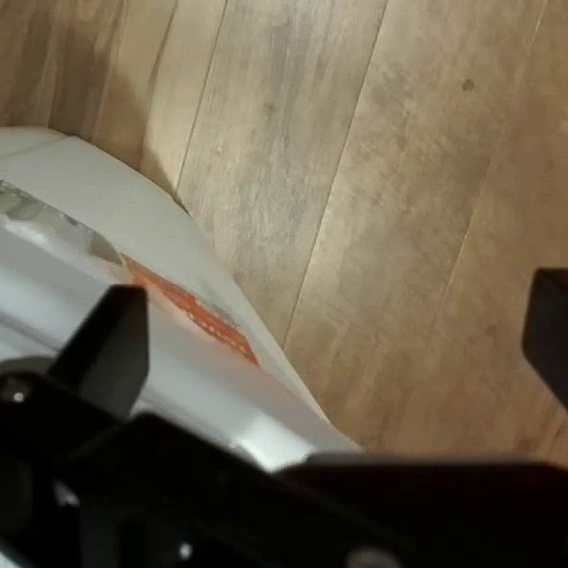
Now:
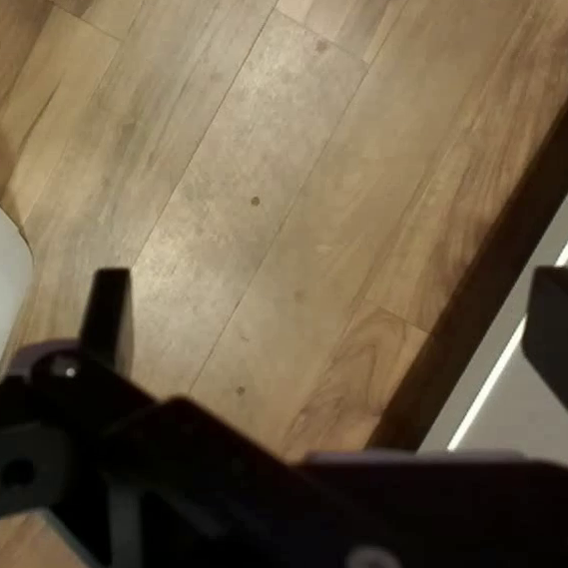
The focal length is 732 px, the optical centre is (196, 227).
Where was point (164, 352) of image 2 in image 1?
[386, 308]
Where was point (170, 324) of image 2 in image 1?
[387, 270]
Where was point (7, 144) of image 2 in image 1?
[131, 90]
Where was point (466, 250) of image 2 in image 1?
out of view
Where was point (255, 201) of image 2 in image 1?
[467, 85]
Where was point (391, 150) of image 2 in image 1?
out of view
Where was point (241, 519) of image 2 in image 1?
on the gripper
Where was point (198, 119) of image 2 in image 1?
out of view
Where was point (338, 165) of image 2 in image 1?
out of view
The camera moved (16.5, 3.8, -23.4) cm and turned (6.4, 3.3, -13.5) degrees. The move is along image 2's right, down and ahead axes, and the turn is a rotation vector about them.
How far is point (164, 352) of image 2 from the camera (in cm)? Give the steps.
Same point in image 1: (386, 308)
Lens distortion: small
Without the rotation = (386, 308) rotated by (-6.4, -3.3, 13.5) degrees = (312, 428)
Disparity in x = 312 − 164 = 148 px
Pixels from centre = 312 − 196 = 116 px
Depth = (focal length × move right − pixels from centre × move ahead) / disparity = (732 × 16.5 − 116 × (-23.4)) / 148 = (12078 − (-2714.4)) / 148 = 14792.4 / 148 = 99.9 cm
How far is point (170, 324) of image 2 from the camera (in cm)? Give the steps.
Same point in image 1: (387, 270)
Lens distortion: small
Without the rotation = (387, 270) rotated by (-6.4, -3.3, 13.5) degrees = (321, 390)
Disparity in x = 321 − 170 = 151 px
Pixels from centre = 321 − 196 = 125 px
Depth = (focal length × move right − pixels from centre × move ahead) / disparity = (732 × 16.5 − 125 × (-23.4)) / 151 = (12078 − (-2925)) / 151 = 15003 / 151 = 99.4 cm
